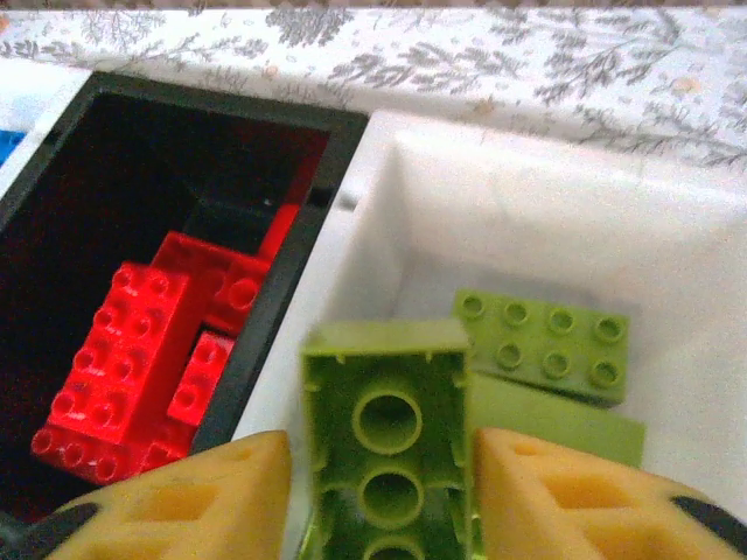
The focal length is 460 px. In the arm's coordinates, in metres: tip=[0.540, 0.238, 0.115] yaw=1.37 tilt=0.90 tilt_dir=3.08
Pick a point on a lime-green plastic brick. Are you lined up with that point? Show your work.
Lime-green plastic brick: pixel (385, 420)
Going straight down, the gripper lands at: (382, 453)
Error right in the image: about 0.001 m
Error up in the image: about 0.006 m
Image right, in the arm's axes = (cos(yaw), sin(yaw)) = (cos(1.37), sin(1.37)) = (0.199, 0.980)
Image up, in the arm's axes = (-sin(yaw), cos(yaw)) = (-0.980, 0.199)
Move = error right * image right + error up * image up = 0.001 * (0.199, 0.980) + 0.006 * (-0.980, 0.199) = (-0.006, 0.002) m
Target = tip + move = (0.540, 0.238) + (-0.006, 0.002) = (0.534, 0.240) m
Length of the move = sqrt((-0.006)^2 + 0.002^2) = 0.006 m
Lined up (within 0.02 m)? 0.006 < 0.02, so yes
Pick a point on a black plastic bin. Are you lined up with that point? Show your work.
Black plastic bin: pixel (210, 99)
Going straight down, the gripper lands at: (382, 453)
Error right in the image: about -0.063 m
Error up in the image: about 0.123 m
Image right, in the arm's axes = (cos(yaw), sin(yaw)) = (cos(1.37), sin(1.37)) = (0.199, 0.980)
Image up, in the arm's axes = (-sin(yaw), cos(yaw)) = (-0.980, 0.199)
Move = error right * image right + error up * image up = -0.063 * (0.199, 0.980) + 0.123 * (-0.980, 0.199) = (-0.133, -0.037) m
Target = tip + move = (0.540, 0.238) + (-0.133, -0.037) = (0.407, 0.201) m
Length of the move = sqrt((-0.133)^2 + (-0.037)^2) = 0.138 m
Lined up (within 0.02 m)? 0.138 >= 0.02, so no
